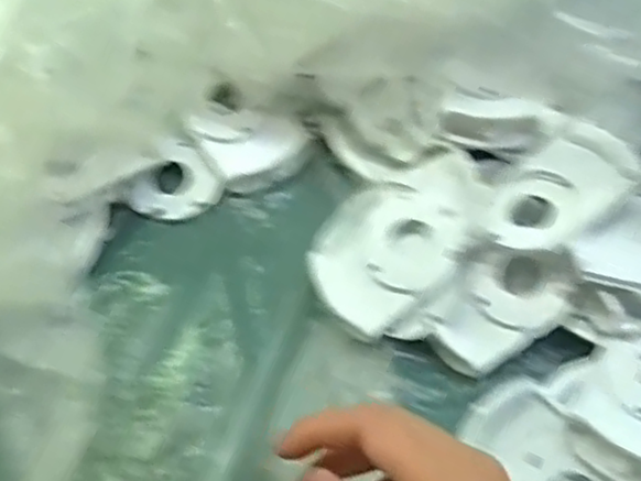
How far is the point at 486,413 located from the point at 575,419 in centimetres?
4.2

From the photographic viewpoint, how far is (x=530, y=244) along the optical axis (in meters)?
0.403

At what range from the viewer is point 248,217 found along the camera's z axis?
466 mm

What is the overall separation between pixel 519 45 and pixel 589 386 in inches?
8.04

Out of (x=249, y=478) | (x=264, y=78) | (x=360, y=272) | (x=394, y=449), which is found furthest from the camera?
(x=264, y=78)

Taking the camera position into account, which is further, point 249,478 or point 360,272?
point 360,272

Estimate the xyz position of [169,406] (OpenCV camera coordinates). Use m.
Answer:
(-0.076, 0.084, 0.402)

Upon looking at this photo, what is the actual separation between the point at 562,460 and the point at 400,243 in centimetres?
13.2

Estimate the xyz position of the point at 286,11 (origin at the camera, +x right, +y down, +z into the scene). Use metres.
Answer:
(-0.020, -0.135, 0.452)

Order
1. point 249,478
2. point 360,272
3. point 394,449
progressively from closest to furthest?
point 394,449, point 249,478, point 360,272

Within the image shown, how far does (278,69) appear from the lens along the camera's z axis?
0.474 metres

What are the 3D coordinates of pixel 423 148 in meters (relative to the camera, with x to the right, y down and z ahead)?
(0.059, -0.053, 0.443)

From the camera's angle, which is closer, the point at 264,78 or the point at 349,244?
the point at 349,244

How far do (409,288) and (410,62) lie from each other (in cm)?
14.0

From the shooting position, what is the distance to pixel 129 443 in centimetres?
39.4

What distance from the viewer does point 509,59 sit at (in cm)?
46.7

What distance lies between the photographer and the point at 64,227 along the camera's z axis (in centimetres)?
42.8

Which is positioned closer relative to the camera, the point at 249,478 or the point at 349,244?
the point at 249,478

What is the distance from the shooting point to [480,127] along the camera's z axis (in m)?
0.436

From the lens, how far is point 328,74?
1.495ft

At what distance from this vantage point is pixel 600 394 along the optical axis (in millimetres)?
390

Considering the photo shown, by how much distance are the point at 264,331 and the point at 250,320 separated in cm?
1.0

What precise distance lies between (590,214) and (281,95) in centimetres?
20.0
